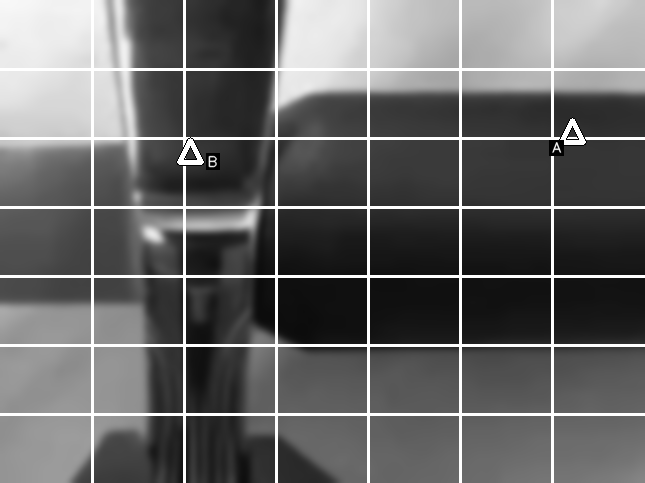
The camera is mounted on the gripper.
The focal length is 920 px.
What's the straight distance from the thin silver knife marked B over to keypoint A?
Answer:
~3.7 cm.
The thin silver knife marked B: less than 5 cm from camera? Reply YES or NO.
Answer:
NO.
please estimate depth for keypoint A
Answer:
~9.7 cm.
